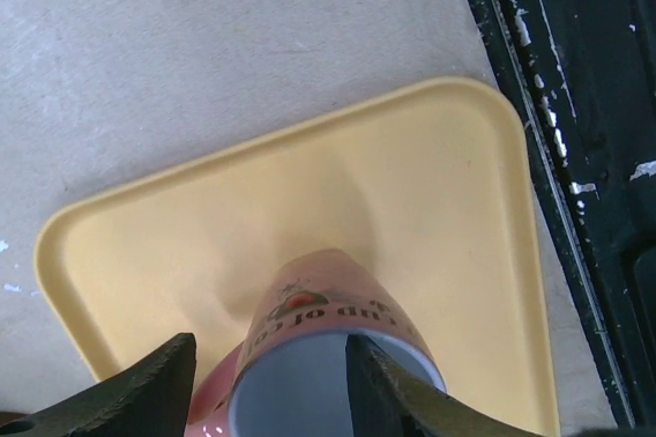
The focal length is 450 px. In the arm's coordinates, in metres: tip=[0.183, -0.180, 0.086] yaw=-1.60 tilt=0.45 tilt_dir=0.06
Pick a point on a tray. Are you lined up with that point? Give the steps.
Tray: pixel (153, 254)
Where the gripper would land: (270, 345)
Gap right in the image ≈ -0.061 m
Gap up in the image ≈ 0.005 m
Image right, in the arm's axes = (cos(yaw), sin(yaw)) = (cos(-1.60), sin(-1.60)) = (-0.029, -1.000)
Image up, in the arm's axes = (-sin(yaw), cos(yaw)) = (1.000, -0.029)
Move = gap right · image right + gap up · image up = -0.061 · (-0.029, -1.000) + 0.005 · (1.000, -0.029) = (0.007, 0.061) m
New position = tip + move = (0.183, -0.180) + (0.007, 0.061) = (0.190, -0.119) m
Distance to move = √(0.007² + 0.061²) = 0.061 m
Lined up (within 0.02 m)? 0.061 ≥ 0.02, so no
